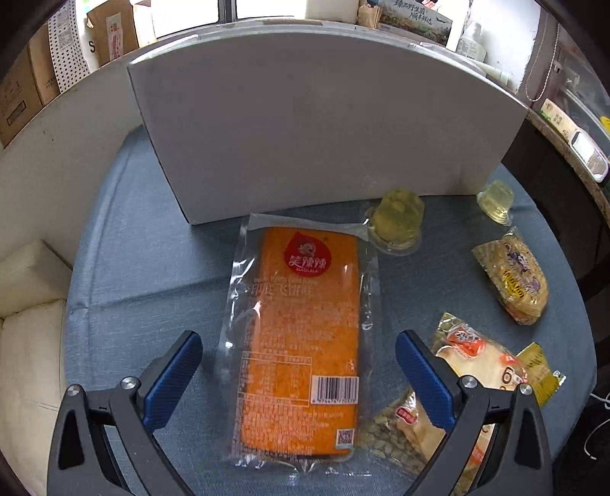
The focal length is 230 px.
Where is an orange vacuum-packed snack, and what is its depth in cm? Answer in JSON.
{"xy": [297, 396], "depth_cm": 9.5}
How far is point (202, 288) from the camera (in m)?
0.134
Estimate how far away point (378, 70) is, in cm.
8.3
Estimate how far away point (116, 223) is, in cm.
15.6
